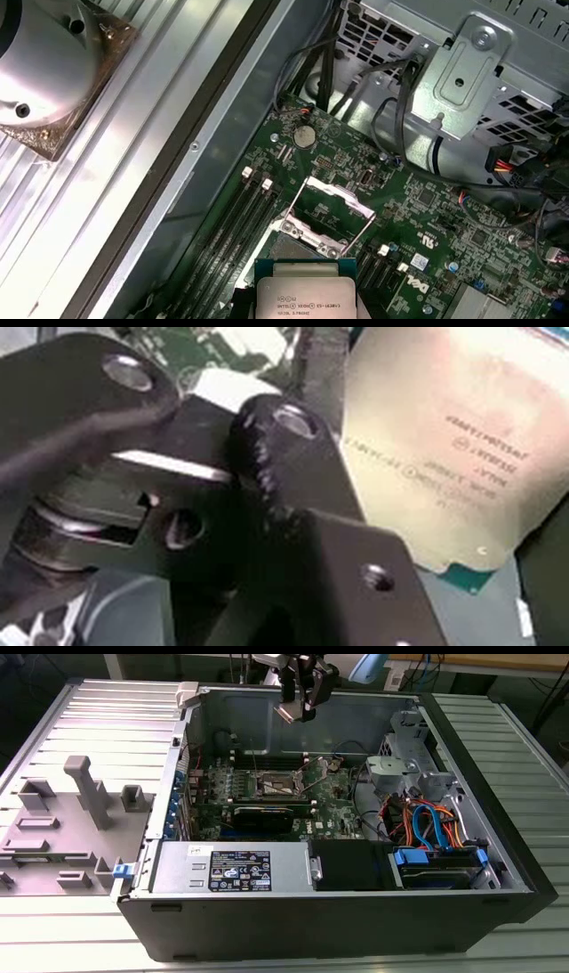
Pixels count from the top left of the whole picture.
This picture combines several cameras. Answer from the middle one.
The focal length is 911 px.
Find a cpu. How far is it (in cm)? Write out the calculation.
Position in the image: (469, 427)
Edges: (347, 360), (567, 488)
Apparent size = √((567 − 347)² + (488 − 360)²) = 255 px
Actual size ≈ 4.1 cm
Depth = focal length × actual size / apparent size = 911 × 4.1 / 255 = 14.6 cm
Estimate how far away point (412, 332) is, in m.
0.14
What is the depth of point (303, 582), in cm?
8.6
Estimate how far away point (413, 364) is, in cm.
14.0
